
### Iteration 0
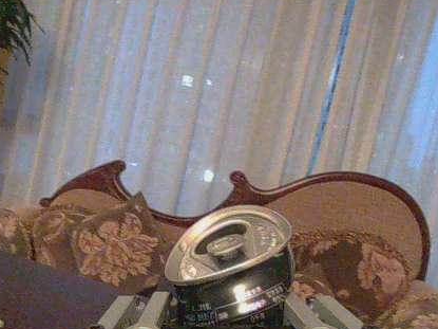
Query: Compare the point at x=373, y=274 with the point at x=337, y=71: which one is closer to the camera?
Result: the point at x=373, y=274

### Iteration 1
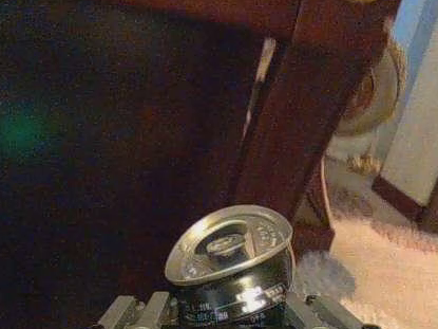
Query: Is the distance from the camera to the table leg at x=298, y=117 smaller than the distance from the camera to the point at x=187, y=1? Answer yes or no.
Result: no
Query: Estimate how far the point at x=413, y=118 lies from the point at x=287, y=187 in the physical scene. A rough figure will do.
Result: 7 feet
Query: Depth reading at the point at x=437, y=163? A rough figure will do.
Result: 6 feet
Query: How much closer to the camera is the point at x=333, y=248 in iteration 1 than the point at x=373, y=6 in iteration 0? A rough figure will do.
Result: 3 feet
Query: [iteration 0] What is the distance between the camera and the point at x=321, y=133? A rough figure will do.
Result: 8 feet
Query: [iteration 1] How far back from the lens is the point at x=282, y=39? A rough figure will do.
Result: 1 foot
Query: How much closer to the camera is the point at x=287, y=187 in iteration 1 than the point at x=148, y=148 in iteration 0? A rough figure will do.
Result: 7 feet
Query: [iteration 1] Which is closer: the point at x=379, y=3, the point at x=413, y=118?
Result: the point at x=379, y=3
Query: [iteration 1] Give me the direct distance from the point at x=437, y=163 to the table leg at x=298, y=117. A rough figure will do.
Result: 6 feet
